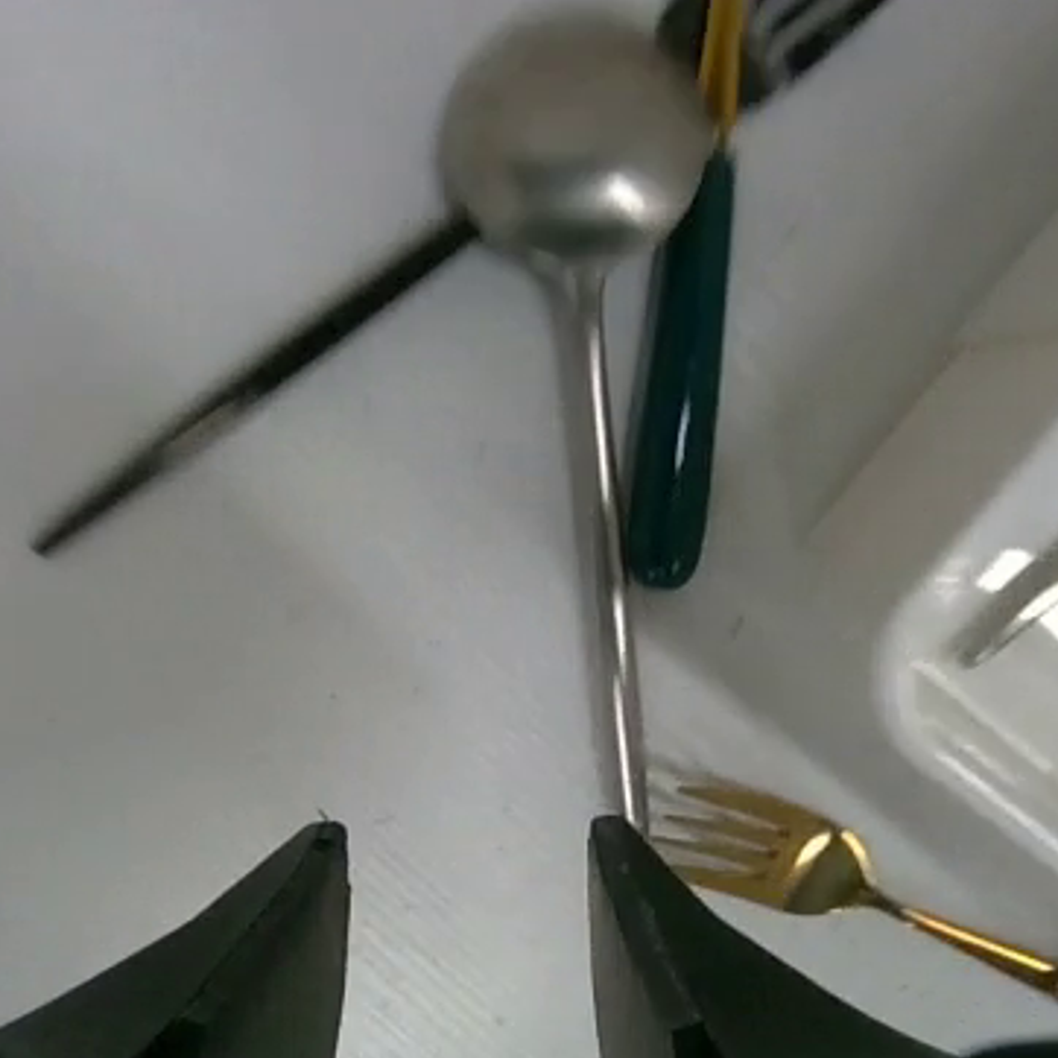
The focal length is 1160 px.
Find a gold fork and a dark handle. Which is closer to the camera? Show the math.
Gold fork: at (790, 860), depth ≈ 25.7 cm
Dark handle: at (682, 372), depth ≈ 22.5 cm
Compare the depths: 22.5 < 25.7
Answer: dark handle
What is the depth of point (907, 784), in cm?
25.5
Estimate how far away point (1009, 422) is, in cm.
16.6
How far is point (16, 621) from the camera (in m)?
0.243
